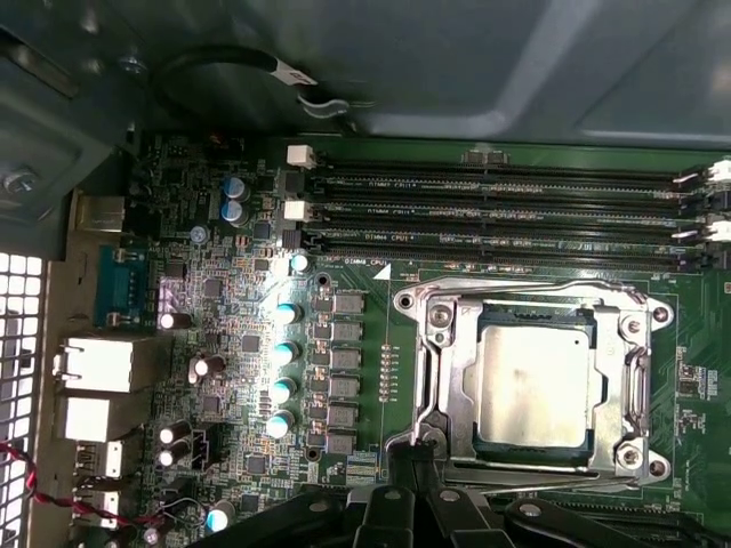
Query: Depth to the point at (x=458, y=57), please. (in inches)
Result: About 5.0 in
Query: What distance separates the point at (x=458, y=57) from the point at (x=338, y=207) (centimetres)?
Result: About 6.9 cm
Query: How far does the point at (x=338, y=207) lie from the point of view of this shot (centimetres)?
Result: About 17.4 cm
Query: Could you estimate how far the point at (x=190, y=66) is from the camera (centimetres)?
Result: About 12.2 cm
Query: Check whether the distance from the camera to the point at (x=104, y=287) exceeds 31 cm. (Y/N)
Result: N
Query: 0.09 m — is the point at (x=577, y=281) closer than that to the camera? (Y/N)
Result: N
